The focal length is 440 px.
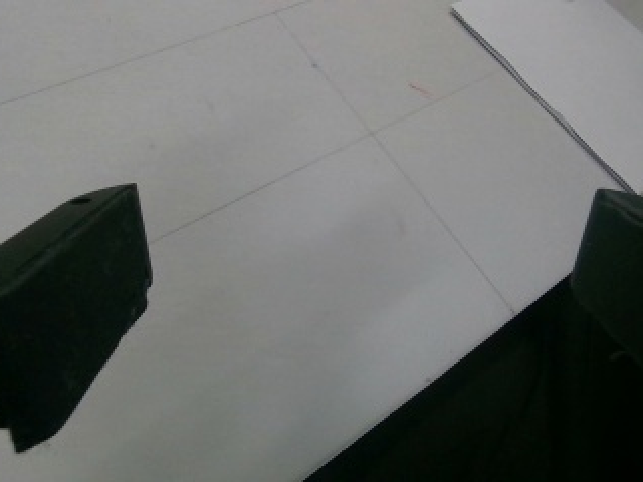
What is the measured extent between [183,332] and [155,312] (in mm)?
13

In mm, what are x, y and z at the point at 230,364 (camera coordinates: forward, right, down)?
(162, -34, 46)

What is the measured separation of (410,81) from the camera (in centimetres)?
23.0

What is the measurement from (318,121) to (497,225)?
3.87 inches

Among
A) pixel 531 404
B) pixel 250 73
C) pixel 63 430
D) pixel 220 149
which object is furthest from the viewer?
pixel 250 73

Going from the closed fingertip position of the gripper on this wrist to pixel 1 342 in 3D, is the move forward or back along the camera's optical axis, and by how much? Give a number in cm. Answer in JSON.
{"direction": "back", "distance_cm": 5.1}

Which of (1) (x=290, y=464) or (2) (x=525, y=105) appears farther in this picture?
(2) (x=525, y=105)

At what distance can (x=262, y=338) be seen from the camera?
0.548 ft

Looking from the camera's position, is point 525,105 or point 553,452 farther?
point 525,105

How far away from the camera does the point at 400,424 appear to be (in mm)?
161

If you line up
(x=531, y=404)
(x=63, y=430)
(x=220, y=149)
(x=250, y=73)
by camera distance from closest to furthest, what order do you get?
(x=63, y=430) < (x=531, y=404) < (x=220, y=149) < (x=250, y=73)

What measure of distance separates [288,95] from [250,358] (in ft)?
0.42

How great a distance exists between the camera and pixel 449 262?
0.626ft

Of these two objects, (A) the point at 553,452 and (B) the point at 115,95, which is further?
(B) the point at 115,95

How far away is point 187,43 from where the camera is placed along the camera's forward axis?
8.69 inches

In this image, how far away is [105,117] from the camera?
0.20 meters

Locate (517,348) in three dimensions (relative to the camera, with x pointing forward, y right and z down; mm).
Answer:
(180, 82, 45)

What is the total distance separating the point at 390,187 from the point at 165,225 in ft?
0.33

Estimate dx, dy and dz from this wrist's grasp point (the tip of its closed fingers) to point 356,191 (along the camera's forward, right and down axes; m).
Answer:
(0.091, 0.009, -0.018)

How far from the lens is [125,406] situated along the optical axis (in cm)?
15.1

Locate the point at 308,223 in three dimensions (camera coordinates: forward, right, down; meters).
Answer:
(0.189, -0.005, -0.007)

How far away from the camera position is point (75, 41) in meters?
0.21

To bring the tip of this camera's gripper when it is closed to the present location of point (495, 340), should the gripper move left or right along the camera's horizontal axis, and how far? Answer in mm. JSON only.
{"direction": "right", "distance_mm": 65}

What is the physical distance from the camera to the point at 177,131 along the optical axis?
7.83 inches

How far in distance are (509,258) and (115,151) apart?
0.18 m

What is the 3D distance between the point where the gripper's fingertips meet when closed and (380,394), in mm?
86

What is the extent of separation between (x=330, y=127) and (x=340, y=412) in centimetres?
12.9
